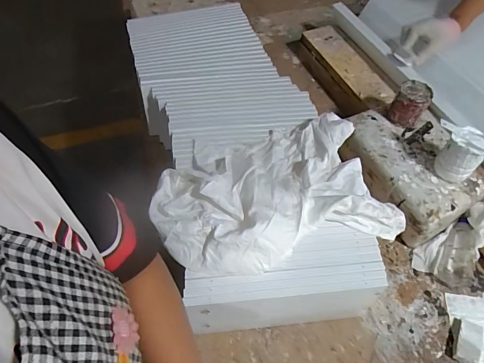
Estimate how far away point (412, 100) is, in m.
0.688
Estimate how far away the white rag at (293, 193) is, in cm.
56.0
